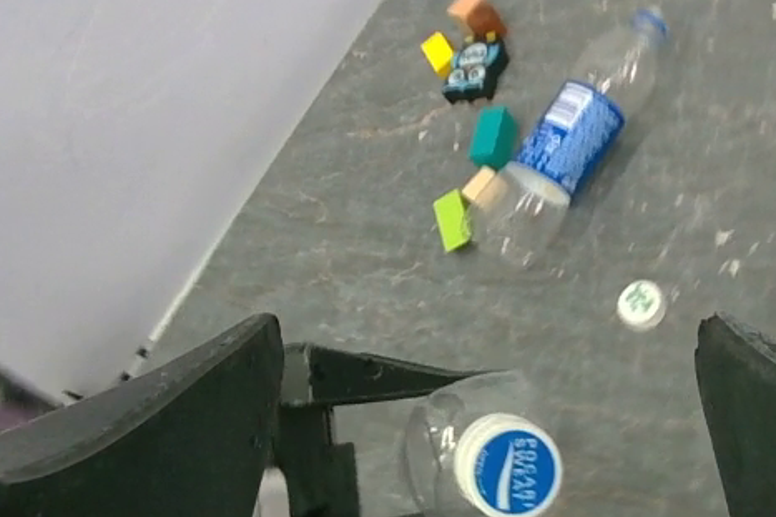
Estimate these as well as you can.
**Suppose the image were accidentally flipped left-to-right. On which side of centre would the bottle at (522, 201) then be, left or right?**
left

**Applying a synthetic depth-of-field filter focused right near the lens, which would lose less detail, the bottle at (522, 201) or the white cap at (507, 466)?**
the white cap

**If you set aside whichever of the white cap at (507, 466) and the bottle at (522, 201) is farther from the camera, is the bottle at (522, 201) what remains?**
no

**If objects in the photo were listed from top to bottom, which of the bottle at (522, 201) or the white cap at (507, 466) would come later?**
the white cap

